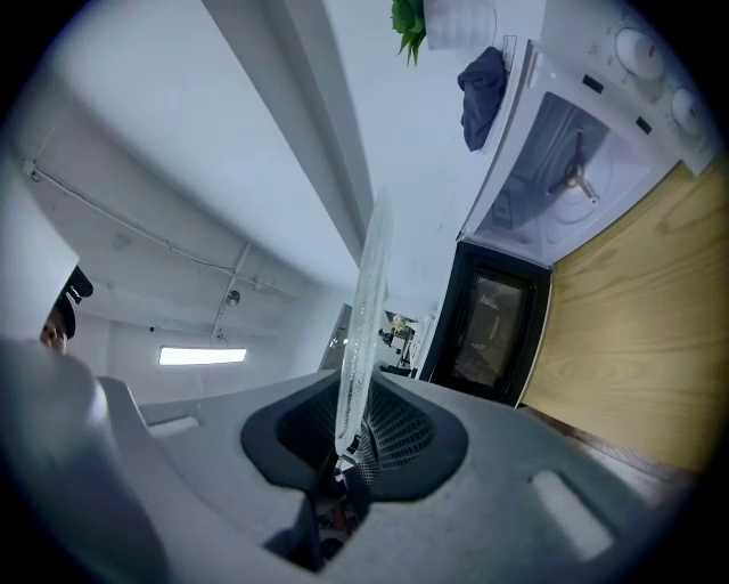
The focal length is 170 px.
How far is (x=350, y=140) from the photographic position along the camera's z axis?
1.657 feet

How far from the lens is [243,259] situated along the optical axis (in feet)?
6.046

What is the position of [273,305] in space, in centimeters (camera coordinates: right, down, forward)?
(-141.9, 23.4, 257.3)

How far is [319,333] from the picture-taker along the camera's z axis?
3322 millimetres

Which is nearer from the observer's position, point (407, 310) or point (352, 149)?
point (352, 149)

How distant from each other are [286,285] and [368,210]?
2.188 metres

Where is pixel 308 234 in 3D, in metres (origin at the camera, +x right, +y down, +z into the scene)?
(-0.359, -0.366, 1.074)

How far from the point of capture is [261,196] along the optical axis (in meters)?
0.762

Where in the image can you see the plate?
[367, 297]

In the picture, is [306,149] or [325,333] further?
[325,333]

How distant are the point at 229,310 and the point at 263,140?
2.159m

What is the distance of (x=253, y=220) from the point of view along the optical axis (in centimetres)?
112.1

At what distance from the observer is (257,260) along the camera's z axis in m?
2.037

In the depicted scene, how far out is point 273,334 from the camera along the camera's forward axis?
2723mm

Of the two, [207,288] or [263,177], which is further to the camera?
[207,288]

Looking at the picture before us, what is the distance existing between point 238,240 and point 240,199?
3.710ft

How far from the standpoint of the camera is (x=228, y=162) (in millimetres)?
529

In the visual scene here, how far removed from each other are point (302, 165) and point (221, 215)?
1264mm
